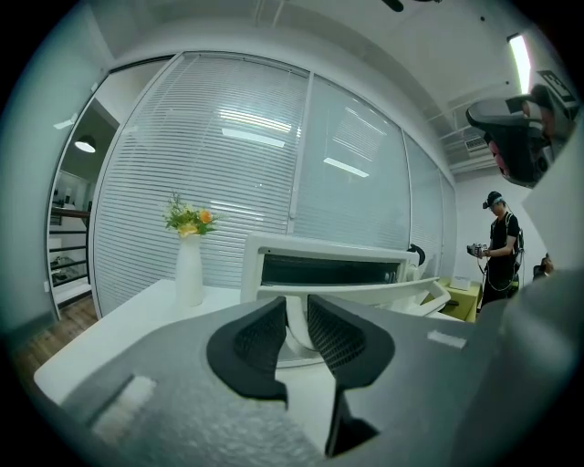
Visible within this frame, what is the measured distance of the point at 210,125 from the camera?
21.66 inches

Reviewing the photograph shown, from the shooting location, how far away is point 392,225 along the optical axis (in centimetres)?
91.9

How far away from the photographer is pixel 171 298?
355 millimetres

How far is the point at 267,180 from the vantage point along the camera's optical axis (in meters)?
0.651

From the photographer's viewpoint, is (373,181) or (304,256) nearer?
(304,256)

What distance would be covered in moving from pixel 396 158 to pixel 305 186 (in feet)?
3.265

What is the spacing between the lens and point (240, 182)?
0.610 m

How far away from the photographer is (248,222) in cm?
62.3

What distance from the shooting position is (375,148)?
0.891 m

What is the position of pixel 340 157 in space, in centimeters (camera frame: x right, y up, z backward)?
(30.4, 47.0, -78.5)

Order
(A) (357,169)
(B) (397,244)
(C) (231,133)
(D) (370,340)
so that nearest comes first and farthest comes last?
(D) (370,340) < (C) (231,133) < (A) (357,169) < (B) (397,244)

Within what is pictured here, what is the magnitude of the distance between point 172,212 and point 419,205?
1.783m

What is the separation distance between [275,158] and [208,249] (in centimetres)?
55.5

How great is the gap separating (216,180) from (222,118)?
373 millimetres

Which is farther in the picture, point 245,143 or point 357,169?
point 357,169

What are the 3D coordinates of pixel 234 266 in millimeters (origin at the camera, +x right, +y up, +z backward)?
(-268, -165, -602)

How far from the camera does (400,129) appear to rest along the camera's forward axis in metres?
1.050
